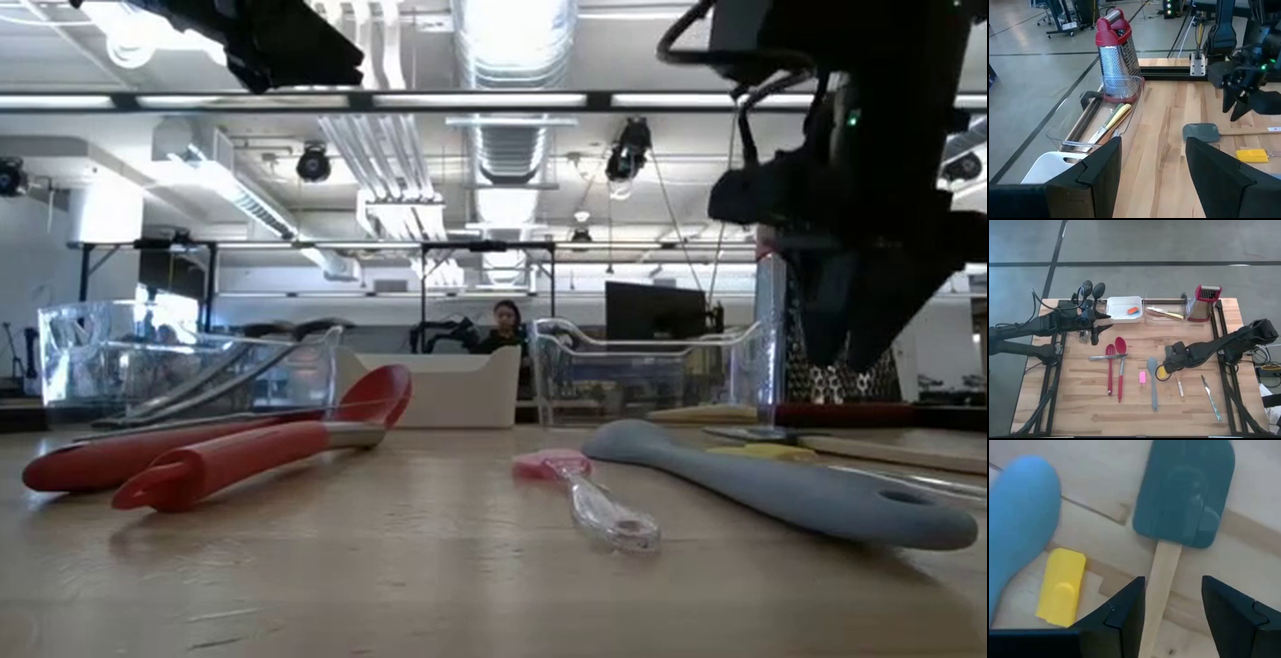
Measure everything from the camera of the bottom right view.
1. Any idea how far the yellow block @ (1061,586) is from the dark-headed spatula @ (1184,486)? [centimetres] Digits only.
11.7
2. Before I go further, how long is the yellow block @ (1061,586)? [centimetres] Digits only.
5.9
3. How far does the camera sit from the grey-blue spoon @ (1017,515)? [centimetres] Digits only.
15.2
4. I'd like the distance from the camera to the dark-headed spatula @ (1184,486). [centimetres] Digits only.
14.3
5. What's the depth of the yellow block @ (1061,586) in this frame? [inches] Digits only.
6.1
